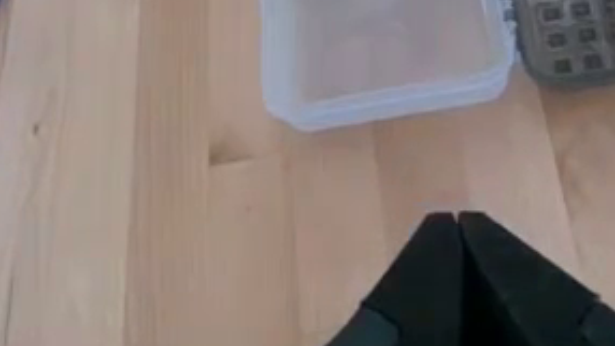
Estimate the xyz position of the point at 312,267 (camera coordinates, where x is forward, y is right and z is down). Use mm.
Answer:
(367, 4, 48)

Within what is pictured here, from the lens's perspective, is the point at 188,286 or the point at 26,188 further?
the point at 26,188

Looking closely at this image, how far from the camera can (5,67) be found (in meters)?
0.478

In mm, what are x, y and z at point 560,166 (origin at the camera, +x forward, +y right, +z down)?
(349, 131, -3)

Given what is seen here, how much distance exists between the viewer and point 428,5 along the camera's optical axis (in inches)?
15.85

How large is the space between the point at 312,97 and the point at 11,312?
7.91 inches

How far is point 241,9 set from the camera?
17.44 inches

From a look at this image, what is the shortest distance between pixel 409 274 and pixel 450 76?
1.036 ft

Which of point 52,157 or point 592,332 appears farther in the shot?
point 52,157

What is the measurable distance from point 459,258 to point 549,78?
30.2cm

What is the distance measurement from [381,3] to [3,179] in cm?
24.9

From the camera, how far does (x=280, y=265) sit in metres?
0.372

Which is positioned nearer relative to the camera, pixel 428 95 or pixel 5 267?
pixel 428 95

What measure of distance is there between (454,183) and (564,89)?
0.260 feet

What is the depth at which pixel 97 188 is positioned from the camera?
42.2 cm

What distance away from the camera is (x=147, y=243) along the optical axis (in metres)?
0.399

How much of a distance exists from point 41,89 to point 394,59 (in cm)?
22.6

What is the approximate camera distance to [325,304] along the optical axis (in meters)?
0.358

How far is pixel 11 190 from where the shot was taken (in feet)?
1.438

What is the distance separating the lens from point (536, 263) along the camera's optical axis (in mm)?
83

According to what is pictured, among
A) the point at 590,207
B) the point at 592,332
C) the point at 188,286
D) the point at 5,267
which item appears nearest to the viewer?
the point at 592,332

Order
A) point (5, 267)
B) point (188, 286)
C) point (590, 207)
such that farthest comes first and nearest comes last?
point (5, 267)
point (188, 286)
point (590, 207)

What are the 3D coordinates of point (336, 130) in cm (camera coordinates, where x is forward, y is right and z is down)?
(39.3, 1.7, -2.4)
